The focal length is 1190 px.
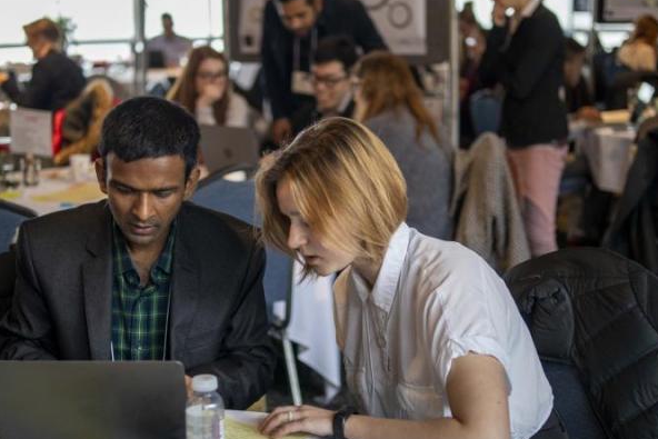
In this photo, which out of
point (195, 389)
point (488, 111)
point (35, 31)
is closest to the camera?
point (195, 389)

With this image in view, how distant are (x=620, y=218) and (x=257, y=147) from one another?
1788mm

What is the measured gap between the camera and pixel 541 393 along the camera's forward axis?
2038 millimetres

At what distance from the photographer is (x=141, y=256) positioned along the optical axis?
7.77ft

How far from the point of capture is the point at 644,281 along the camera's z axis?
215 centimetres

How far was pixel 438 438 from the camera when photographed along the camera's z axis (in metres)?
1.80

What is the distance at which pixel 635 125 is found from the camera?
6908 millimetres

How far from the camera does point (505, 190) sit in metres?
4.45

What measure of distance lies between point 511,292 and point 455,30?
13.6ft

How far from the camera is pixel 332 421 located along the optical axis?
1925 millimetres

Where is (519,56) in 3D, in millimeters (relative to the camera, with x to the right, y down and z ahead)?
(876, -751, 5491)

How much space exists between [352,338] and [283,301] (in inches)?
75.0

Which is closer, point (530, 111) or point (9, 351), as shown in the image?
point (9, 351)

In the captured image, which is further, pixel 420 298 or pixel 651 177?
pixel 651 177

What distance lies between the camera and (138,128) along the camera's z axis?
223 cm

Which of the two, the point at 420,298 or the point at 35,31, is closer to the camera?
the point at 420,298

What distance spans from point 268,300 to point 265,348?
1.53m

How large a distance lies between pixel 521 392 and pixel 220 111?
167 inches

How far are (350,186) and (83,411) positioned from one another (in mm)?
550

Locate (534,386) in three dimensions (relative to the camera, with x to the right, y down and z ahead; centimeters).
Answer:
(34, 28, 201)

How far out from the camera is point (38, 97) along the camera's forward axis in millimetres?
6640

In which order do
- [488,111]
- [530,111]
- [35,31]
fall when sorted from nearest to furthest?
[530,111], [35,31], [488,111]

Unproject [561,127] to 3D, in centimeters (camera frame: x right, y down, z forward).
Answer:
(109, -43, 563)
